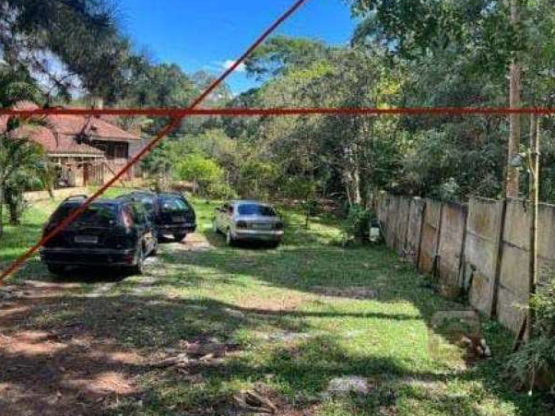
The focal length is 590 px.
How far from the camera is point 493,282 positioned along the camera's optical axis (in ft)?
27.8

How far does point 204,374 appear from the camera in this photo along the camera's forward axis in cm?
570

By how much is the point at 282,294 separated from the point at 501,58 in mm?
5328

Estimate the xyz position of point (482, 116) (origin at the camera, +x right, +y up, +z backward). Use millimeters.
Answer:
(5832, 2595, -16784)

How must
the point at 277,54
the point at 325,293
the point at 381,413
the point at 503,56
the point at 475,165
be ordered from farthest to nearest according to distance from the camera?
the point at 277,54
the point at 475,165
the point at 325,293
the point at 503,56
the point at 381,413

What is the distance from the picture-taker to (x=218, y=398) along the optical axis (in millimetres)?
5022

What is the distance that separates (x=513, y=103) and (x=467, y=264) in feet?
12.7

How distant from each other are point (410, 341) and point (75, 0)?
567 centimetres

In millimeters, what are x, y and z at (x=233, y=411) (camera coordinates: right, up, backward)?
(-352, -1638, -4751)

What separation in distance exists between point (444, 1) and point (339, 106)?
15846 millimetres

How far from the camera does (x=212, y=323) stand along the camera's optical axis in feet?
25.5

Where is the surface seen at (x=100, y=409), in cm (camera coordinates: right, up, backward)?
(-145, -165, -488)

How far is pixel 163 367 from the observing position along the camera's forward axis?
19.5ft

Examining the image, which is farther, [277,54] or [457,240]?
[277,54]

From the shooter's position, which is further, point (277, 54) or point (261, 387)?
point (277, 54)

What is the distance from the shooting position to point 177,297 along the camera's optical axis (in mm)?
9477

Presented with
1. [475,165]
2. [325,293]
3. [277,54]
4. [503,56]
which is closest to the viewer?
[503,56]

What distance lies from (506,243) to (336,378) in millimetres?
3811

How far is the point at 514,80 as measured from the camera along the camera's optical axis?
11858mm

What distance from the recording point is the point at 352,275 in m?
12.7

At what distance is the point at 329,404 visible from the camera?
500 cm

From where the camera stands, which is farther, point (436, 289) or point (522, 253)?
point (436, 289)

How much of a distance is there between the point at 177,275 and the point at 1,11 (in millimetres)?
6243
